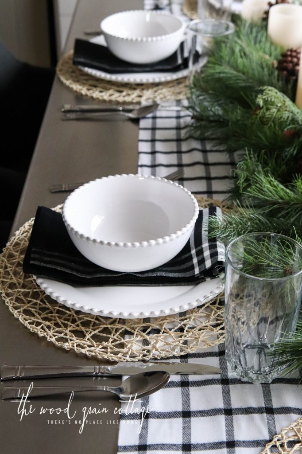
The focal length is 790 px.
Determine whether the white bowl at <129, 221> is wider than 0.3 metres.
=> Nope.
How far off is the folded napkin at <86, 273> from whoever took this picture? I need it in meters.
=> 1.10 metres.
Guess the length of the silver spoon at <108, 112>. I need it in meters.
=> 0.19 metres.
Do you think the beaded rim plate at <132, 298> or the silver fork at <75, 185> is closer to the camera?
=> The beaded rim plate.
how long is the silver fork at <75, 185> actually, not in the image
I need it in meters.
=> 0.23 metres.
Report the longest visible dimension of the folded napkin at <86, 273>. I need it in meters.
=> 0.27 metres.
I'd like to know the distance between the silver fork at <75, 185> and the beaded rim plate at <132, 298>. I need it in meters.
=> 0.33 metres.
